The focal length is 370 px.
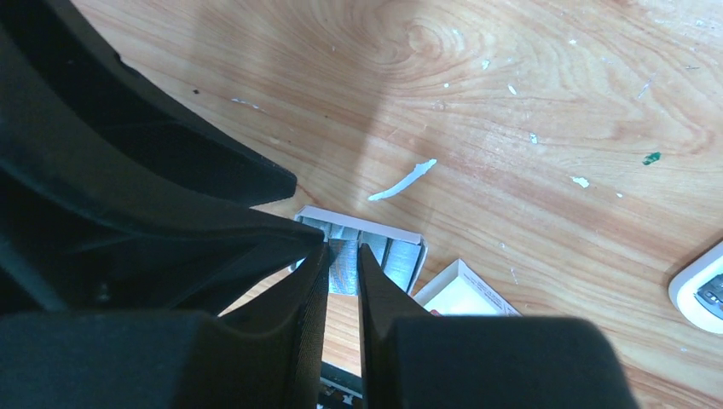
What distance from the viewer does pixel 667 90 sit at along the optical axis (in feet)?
0.43

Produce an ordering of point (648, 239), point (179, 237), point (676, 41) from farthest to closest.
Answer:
point (648, 239) → point (676, 41) → point (179, 237)

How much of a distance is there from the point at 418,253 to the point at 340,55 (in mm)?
88

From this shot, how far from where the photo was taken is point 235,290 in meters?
0.13

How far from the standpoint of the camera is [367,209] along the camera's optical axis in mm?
167

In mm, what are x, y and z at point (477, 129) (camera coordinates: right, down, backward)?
(48, -30, -148)

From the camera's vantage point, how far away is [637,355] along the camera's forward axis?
164 millimetres

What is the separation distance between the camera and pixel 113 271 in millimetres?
95

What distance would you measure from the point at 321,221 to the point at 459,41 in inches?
3.61

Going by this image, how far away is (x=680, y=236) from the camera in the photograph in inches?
5.73

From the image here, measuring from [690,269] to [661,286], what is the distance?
0.042 feet

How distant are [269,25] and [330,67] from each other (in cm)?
3.0

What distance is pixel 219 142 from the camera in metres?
0.13

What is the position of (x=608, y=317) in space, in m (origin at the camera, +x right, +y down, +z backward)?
(0.111, 0.051, -0.161)

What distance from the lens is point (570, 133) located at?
0.14 metres

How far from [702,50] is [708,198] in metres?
0.06

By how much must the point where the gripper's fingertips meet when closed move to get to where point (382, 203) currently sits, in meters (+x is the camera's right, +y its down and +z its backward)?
(0.017, -0.019, -0.016)

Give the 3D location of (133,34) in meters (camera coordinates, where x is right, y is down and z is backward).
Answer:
(-0.101, -0.075, -0.162)

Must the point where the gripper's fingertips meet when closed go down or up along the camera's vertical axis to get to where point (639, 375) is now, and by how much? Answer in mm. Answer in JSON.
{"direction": "down", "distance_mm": 60}

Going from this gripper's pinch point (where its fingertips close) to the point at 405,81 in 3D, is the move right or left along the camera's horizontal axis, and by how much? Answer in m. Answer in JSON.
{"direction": "right", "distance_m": 0.025}

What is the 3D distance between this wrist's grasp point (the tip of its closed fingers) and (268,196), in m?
0.04

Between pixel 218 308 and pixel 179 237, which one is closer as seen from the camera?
pixel 179 237

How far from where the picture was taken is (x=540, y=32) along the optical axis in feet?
0.44

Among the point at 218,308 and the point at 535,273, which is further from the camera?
the point at 535,273

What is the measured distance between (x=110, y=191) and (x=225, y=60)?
4.51 inches

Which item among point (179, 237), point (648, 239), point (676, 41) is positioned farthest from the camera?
point (648, 239)
